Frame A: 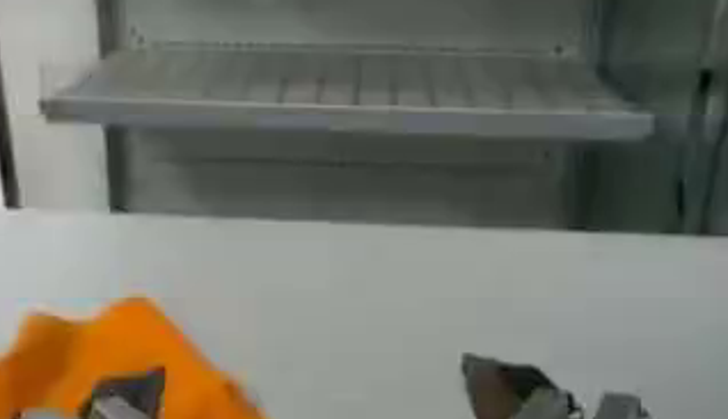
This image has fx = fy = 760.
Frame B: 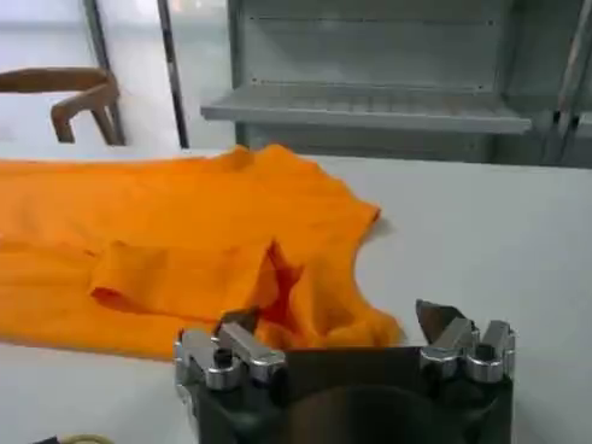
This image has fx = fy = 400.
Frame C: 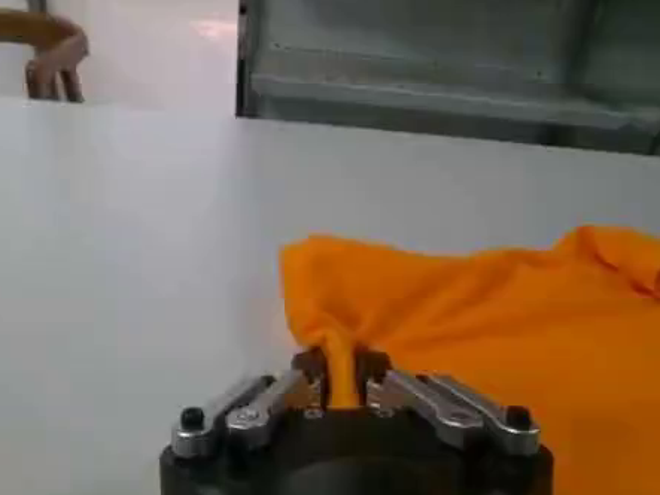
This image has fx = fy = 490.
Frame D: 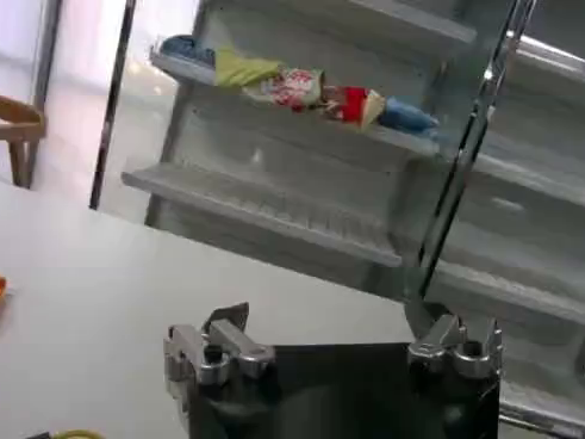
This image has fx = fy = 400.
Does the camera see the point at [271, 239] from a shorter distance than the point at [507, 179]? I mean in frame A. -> yes
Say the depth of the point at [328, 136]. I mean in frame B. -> Estimated at 1.46 m.
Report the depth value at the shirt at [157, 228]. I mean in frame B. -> Roughly 0.39 m from the viewpoint.
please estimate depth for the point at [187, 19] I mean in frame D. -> About 1.51 m from the camera.
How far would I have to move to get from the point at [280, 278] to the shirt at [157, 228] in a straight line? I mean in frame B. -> About 0.16 m, straight-line.
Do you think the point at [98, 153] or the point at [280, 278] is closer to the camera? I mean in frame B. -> The point at [280, 278].
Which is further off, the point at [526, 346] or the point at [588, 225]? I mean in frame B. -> The point at [588, 225] is farther.
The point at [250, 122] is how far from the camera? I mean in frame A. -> The depth is 1.11 m.
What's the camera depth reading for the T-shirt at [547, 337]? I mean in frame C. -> Somewhere near 0.24 m.
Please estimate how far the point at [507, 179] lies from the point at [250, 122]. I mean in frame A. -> Looks like 0.58 m.
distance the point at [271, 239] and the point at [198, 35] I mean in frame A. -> It comes to 0.99 m.
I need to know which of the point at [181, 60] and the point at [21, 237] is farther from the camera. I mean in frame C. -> That's the point at [181, 60].
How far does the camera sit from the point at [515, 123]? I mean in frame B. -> That's 1.00 m.
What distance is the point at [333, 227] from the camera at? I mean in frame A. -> About 0.56 m from the camera.
